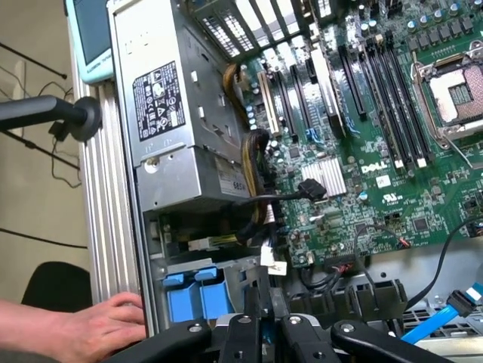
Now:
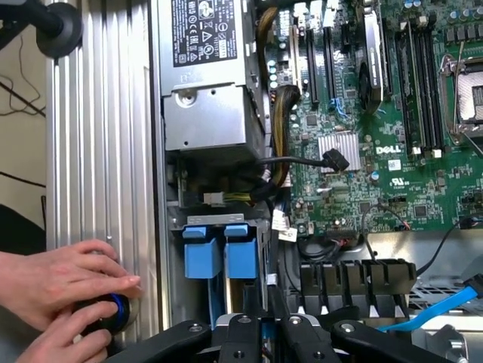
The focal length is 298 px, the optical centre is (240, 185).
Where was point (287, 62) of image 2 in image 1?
[263, 104]
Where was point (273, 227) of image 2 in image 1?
[262, 263]
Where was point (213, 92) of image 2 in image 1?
[171, 156]
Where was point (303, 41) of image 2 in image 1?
[274, 83]
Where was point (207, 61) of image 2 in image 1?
[163, 131]
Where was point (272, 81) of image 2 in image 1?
[251, 124]
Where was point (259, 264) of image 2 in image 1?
[231, 303]
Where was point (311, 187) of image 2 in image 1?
[304, 217]
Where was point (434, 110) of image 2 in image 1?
[412, 119]
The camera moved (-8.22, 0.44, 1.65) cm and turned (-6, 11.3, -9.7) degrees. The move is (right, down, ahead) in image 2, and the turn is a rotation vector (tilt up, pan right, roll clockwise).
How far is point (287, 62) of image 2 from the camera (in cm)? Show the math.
Match in image 1: (263, 104)
Lens distortion: small
Corrected for the turn = (263, 104) rotated by (6, -11.3, 9.7) degrees = (221, 70)
Disparity in x = 221 - 287 = -66 px
Pixels from centre = 221 - 240 = -19 px
Depth = (focal length * move right - pixels from centre * move ahead) / disparity = (298 * (-8.22) - (-19) * 1.65) / (-66) = (-2449.56 - (-31.35)) / (-66) = -2418.21 / (-66) = 36.6 cm
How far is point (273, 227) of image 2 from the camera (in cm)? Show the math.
Match in image 1: (262, 263)
Lens distortion: small
Corrected for the turn = (262, 263) rotated by (6, -11.3, 9.7) degrees = (193, 229)
Disparity in x = 193 - 273 = -80 px
Pixels from centre = 193 - 240 = -47 px
Depth = (focal length * move right - pixels from centre * move ahead) / disparity = (298 * (-8.22) - (-47) * 1.65) / (-80) = (-2449.56 - (-77.55)) / (-80) = -2372.01 / (-80) = 29.7 cm
